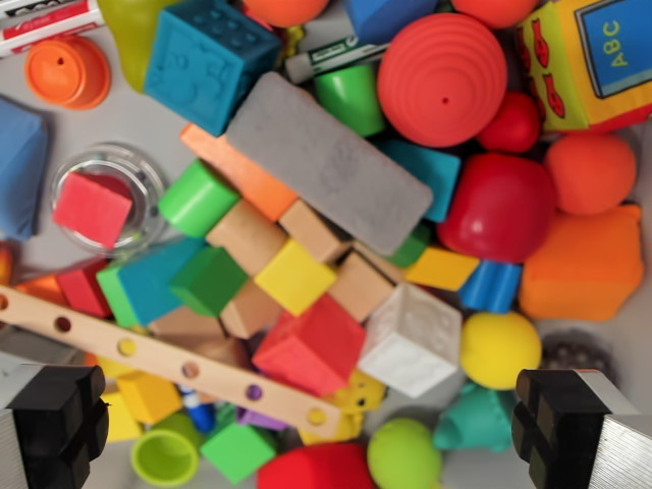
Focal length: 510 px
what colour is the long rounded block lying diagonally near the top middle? grey
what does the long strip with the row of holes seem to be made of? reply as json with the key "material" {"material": "wood"}
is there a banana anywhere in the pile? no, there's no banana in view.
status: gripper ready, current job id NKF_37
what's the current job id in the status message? the current job id is NKF_37.
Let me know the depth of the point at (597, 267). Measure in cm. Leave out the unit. 37.2
